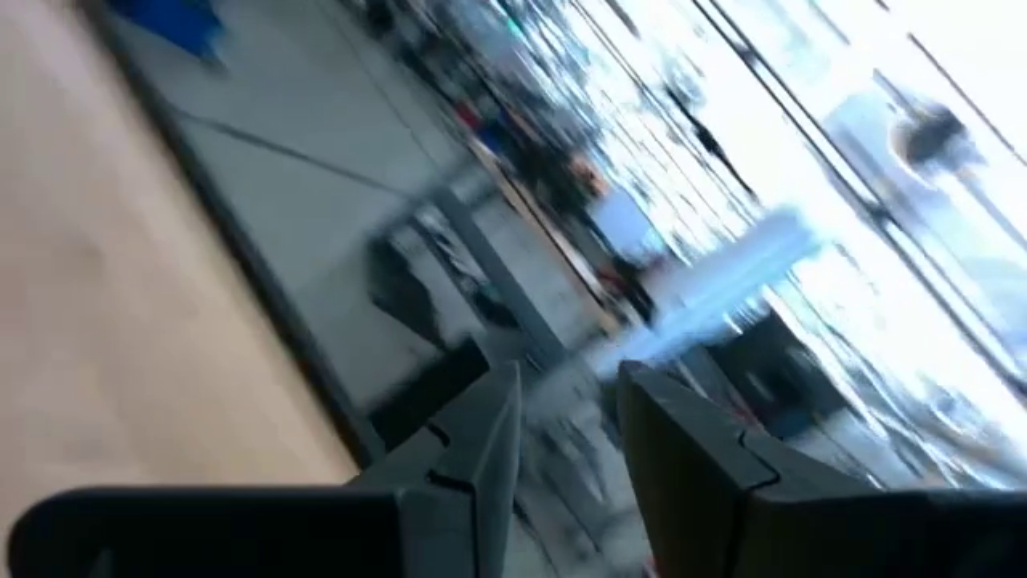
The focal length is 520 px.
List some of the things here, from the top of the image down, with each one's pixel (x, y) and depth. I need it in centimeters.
white cylinder: [692, 302]; 279.0 cm
wooden workbench: [135, 349]; 33.2 cm
metal frame: [546, 349]; 267.1 cm

